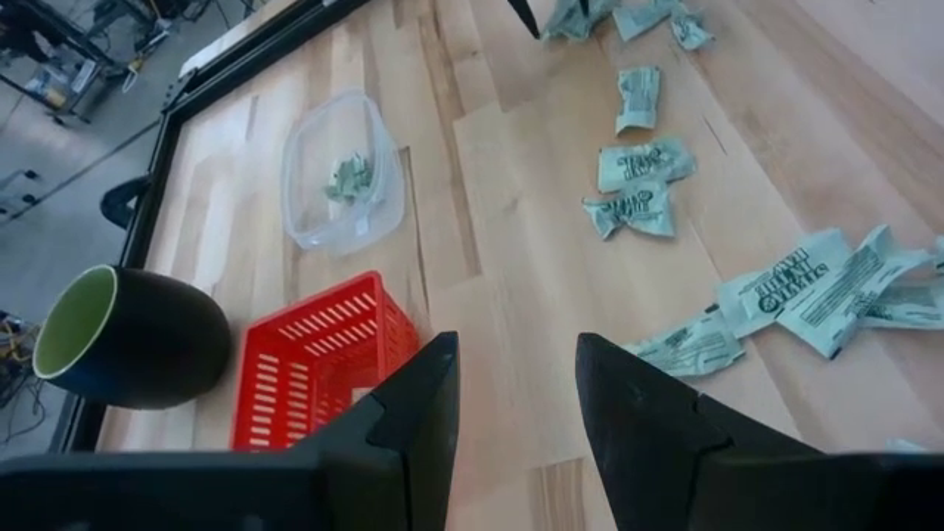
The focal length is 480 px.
Operator: Would a leftward sideways sweep of the gripper, in the camera's view, be the direction that could clip the cup?
Robot: yes
Operator: Does hugging the left side of the frame give more or less clearance from the cup than hugging the right side?
Robot: less
Operator: Suppose you trimmed away the right half of the picture. Would most of the red basket at pixel (x=326, y=348) remain?
Robot: yes
